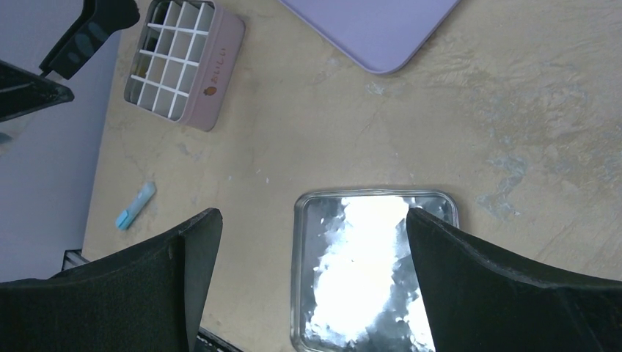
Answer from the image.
the silver tin lid seen at (x=367, y=272) or the surface at (x=226, y=108) in front	the silver tin lid seen at (x=367, y=272)
measured depth of the surface at (x=119, y=76)	68 centimeters
sensor-to-surface at (x=402, y=229) distance	32 centimeters
closer one (the surface at (x=167, y=77), the surface at (x=456, y=136))	the surface at (x=456, y=136)
range the silver tin lid seen at (x=367, y=272) to the surface at (x=479, y=336)	26 centimeters
